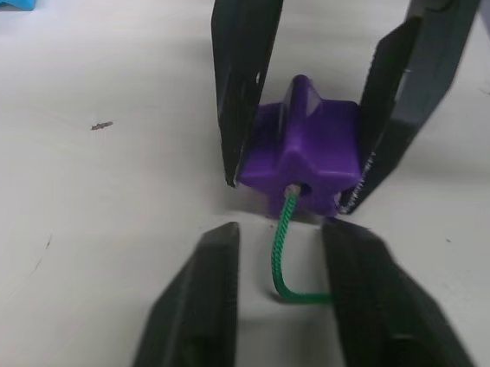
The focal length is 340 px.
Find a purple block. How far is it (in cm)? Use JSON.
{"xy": [301, 157], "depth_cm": 8.2}
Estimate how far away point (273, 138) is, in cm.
9.3
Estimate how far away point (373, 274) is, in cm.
6.8
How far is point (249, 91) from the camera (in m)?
0.08
